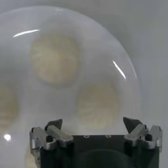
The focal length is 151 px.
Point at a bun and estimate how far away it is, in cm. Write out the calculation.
Location: (97, 104)
Edge pixels: (98, 82), (98, 128)
Span in the image = 128 - 82 = 46 px
True span: about 8.7 cm
Distance from the camera = focal length * true span / span in the image = 151 * 8.7 / 46 = 28.6 cm
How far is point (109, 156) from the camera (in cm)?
13.2
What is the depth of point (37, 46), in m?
0.247
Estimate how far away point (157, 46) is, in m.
0.335
